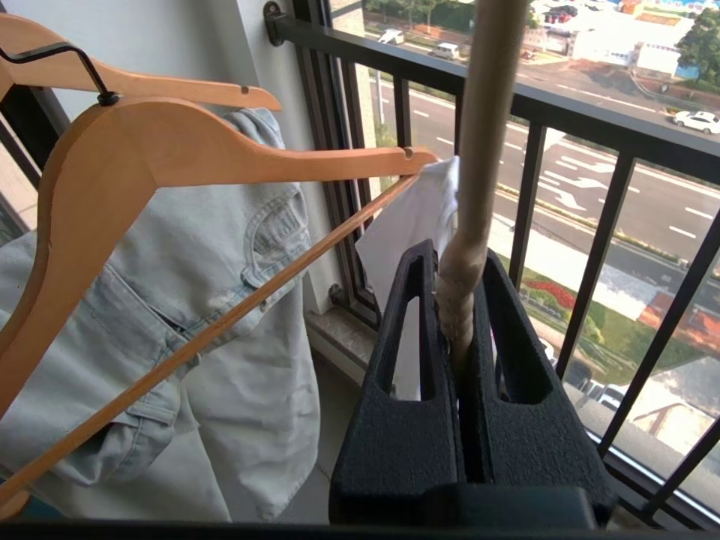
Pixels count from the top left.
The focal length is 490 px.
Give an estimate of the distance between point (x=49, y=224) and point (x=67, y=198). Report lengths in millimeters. 16 mm
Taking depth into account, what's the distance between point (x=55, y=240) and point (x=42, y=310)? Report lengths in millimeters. 43 mm
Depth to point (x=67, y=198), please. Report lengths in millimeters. 255 mm
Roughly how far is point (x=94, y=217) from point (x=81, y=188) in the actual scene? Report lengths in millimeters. 19 mm
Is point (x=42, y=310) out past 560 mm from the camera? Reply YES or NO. NO
